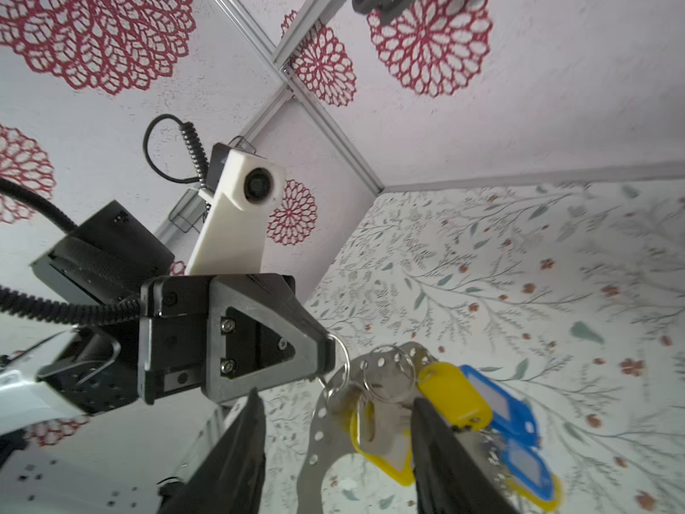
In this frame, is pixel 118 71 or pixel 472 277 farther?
pixel 118 71

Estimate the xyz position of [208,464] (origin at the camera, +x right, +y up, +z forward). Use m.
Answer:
(-0.031, -0.044, 0.066)

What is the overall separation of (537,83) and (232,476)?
1.742 feet

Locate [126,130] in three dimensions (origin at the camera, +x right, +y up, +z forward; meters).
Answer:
(-0.457, 0.251, 0.595)

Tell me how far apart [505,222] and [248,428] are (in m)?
0.504

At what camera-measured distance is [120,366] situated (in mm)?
219

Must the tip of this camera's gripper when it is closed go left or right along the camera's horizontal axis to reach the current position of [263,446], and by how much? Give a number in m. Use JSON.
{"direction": "left", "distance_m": 0.024}

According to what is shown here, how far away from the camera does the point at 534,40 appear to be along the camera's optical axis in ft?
1.204

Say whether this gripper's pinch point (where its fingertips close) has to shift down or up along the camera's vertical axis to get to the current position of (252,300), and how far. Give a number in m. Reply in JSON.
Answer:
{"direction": "up", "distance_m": 0.027}

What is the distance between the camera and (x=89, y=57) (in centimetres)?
55.1

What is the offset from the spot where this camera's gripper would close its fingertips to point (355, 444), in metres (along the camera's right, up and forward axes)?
(0.007, -0.024, 0.025)

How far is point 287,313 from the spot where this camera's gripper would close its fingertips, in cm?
5.9

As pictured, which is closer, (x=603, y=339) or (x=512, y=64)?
(x=603, y=339)

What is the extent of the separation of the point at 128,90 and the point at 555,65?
764 millimetres

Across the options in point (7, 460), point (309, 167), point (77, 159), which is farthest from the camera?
point (309, 167)

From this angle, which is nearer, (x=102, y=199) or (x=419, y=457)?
(x=419, y=457)

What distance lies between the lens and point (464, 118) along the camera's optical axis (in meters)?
0.521

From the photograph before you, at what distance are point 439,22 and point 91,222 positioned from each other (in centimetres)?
49.1

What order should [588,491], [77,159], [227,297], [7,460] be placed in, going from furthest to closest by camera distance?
1. [77,159]
2. [7,460]
3. [588,491]
4. [227,297]

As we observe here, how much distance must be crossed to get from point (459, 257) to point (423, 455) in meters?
0.460

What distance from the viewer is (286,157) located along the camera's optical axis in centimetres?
76.7

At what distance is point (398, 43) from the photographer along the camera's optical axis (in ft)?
1.594

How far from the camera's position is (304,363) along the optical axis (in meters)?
0.132

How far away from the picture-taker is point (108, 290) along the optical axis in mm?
192

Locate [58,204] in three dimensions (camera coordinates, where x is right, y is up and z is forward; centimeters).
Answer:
(-56.4, 9.8, 56.1)

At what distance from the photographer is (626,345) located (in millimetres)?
289

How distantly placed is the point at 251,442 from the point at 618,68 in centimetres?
50.8
